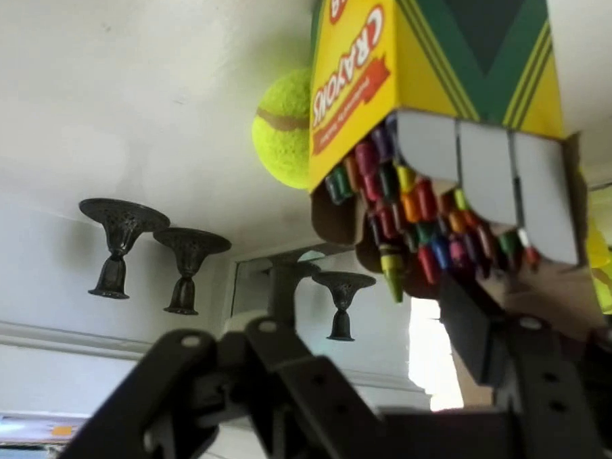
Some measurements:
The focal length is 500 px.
Is the tennis ball at pixel (x=285, y=128) less than 0.54m away from where the picture was taken? Return JSON. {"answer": true}
Tell me which of the spot at pixel (x=567, y=79) and the open crayon box at pixel (x=471, y=57) sits nearer to the lens. Return JSON. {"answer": "open crayon box at pixel (x=471, y=57)"}
Tell me the distance from the viewpoint to the spot at pixel (x=288, y=328). Answer in meters. A rough figure will do. Return JSON. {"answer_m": 0.12}
Calculate the distance from the tennis ball at pixel (x=285, y=128) to the open crayon box at pixel (x=471, y=57). Answer in meters. A rough figure will do. Return JSON. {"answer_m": 0.11}
Measure how far the spot at pixel (x=32, y=179) and the spot at pixel (x=46, y=232) are from each other. Answer in meters. A rough figure will do. Return JSON. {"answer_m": 0.09}
What is the depth value of the spot at pixel (x=46, y=232), in meters? A rough figure will do. Return JSON. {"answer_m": 0.52}
